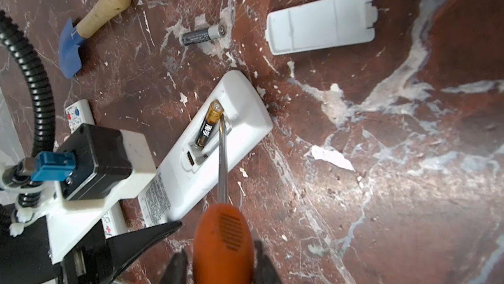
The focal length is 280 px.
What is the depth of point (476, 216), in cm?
13.7
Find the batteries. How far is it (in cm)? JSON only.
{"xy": [202, 34], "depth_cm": 21.8}
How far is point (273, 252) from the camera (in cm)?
22.7
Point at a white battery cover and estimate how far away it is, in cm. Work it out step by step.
Pixel: (322, 28)
Endpoints: (266, 39), (377, 12)
Apparent size = √((377 − 266)² + (39 − 12)²) = 114 px
Physical size ≈ 6.4 cm
Distance from the camera = focal length × physical size ÷ apparent size = 280 × 6.4 ÷ 114 = 15.7 cm
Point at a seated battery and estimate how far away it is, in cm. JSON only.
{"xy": [207, 124], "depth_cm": 20.4}
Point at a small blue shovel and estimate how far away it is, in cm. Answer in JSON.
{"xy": [88, 29], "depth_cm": 29.8}
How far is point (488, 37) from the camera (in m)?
0.120
